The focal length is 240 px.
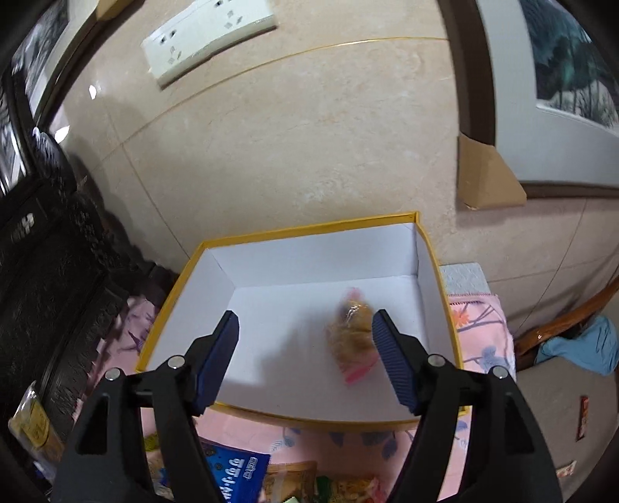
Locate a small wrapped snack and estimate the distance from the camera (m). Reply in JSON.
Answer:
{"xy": [349, 337], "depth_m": 0.276}

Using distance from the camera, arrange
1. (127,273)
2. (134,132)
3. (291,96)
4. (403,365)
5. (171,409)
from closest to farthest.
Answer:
(171,409) < (403,365) < (291,96) < (134,132) < (127,273)

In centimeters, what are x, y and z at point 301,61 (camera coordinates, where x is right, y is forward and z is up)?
(-0.6, 19.0, 20.1)

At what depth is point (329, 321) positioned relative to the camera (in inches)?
12.86

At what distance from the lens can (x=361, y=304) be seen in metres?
0.323

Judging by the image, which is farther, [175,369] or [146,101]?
[146,101]

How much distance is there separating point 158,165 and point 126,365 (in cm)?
39.9

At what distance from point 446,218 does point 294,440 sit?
351 mm

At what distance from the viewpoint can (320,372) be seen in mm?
272

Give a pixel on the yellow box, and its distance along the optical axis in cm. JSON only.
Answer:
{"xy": [294, 232], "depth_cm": 31.5}

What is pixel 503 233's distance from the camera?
0.942 feet

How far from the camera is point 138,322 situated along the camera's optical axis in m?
0.418

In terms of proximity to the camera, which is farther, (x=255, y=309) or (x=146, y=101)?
(x=255, y=309)

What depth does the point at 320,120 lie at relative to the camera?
236 millimetres

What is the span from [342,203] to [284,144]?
0.356ft

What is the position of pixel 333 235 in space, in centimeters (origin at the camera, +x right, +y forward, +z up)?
(3.4, 30.8, 2.2)

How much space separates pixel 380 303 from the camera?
32.5 centimetres

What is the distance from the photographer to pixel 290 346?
0.312 metres

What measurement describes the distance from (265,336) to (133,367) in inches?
11.91
